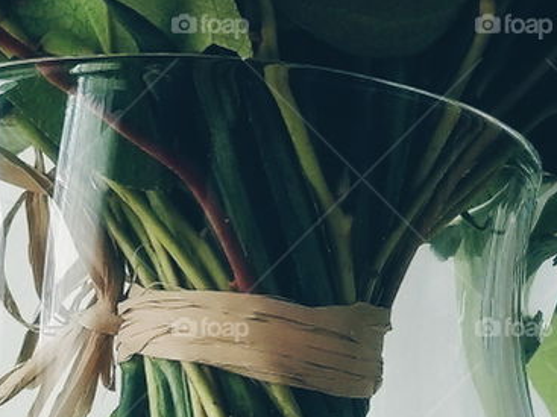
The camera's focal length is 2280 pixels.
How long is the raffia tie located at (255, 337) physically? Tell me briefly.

I'd put the raffia tie located at (255, 337) at 4.2 cm.

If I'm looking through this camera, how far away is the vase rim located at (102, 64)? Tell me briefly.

33.5 cm.

